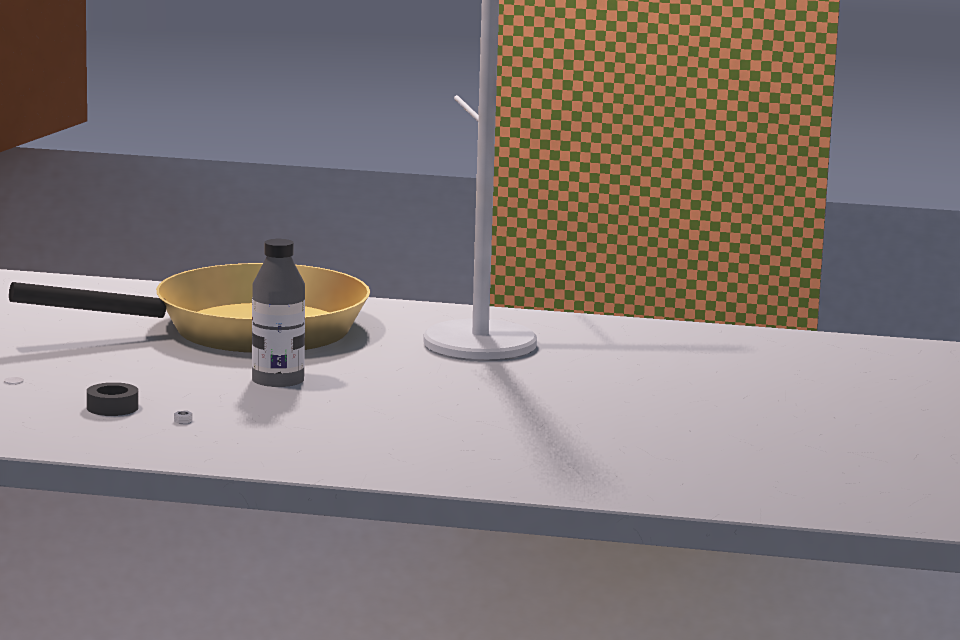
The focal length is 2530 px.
Has the bottle at x=278, y=318 got more than 2 m of space between it and the camera?
a: No
b: Yes
b
How far into the scene is the pan at x=218, y=299, counting from the camera?
a: 1.5 m
b: 5.7 m
c: 2.9 m
c
Is the spot at pixel x=291, y=368 nearer to the camera than the spot at pixel x=671, y=241, or the other way round?
a: the spot at pixel x=671, y=241
b: the spot at pixel x=291, y=368
b
Find how much deeper the spot at pixel x=800, y=162 is than the spot at pixel x=250, y=336 in this image.
a: 4.2 m
b: 1.8 m
c: 2.8 m
b
Between the spot at pixel x=97, y=302 and the spot at pixel x=145, y=189, which is at greater depth?
a: the spot at pixel x=145, y=189
b: the spot at pixel x=97, y=302
a
Give me the depth of the spot at pixel x=534, y=336.
a: 2.8 m
b: 1.5 m
a
How far is the pan at x=218, y=299 from the bottle at x=278, y=318? Roughly is fine.
0.3 m
Estimate the distance that separates the spot at pixel x=534, y=336 and the spot at pixel x=291, y=368. Roughly is fine.
0.3 m
